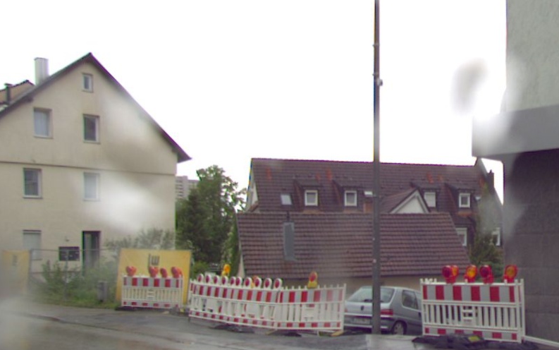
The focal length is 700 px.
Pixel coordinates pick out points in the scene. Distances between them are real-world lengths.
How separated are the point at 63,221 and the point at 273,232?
10703mm

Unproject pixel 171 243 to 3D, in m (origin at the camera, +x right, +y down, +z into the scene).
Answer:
(-5.05, 3.24, 35.00)

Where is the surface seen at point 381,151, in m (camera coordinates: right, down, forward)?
(2.14, -0.49, 14.75)

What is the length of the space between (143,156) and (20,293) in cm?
1094

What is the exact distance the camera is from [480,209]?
147 ft

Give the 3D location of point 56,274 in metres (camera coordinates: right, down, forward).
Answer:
(-8.97, 4.06, 30.65)

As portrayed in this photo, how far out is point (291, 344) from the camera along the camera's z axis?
13799 mm

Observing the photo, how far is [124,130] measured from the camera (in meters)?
39.5

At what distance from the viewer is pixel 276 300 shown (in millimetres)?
16544

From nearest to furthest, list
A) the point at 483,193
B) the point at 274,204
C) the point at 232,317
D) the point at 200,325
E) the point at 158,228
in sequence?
the point at 232,317
the point at 200,325
the point at 158,228
the point at 483,193
the point at 274,204

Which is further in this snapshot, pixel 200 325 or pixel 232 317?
pixel 200 325

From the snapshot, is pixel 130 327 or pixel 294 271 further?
pixel 294 271

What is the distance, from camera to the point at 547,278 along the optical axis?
36.0 ft

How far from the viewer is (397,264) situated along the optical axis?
108 ft

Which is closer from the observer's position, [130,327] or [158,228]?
[130,327]

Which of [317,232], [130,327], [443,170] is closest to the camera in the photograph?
[130,327]

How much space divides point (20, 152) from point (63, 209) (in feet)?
10.6

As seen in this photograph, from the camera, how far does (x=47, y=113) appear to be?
37409 millimetres

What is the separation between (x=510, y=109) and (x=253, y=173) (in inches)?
1634

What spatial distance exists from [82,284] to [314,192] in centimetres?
2210

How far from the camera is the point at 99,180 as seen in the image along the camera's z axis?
3861 centimetres

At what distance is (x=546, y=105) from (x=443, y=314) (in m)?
3.88

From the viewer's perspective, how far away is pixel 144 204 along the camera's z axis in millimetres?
39691
